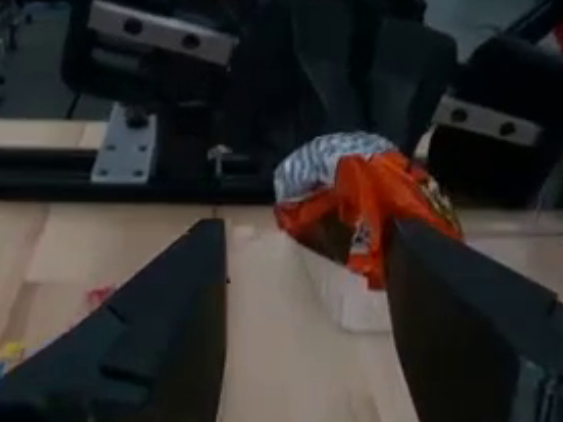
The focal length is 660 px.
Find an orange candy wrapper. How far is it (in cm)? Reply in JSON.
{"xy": [351, 186], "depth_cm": 14.0}
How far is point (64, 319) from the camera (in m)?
0.44
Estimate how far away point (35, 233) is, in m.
0.54
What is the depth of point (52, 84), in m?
3.10
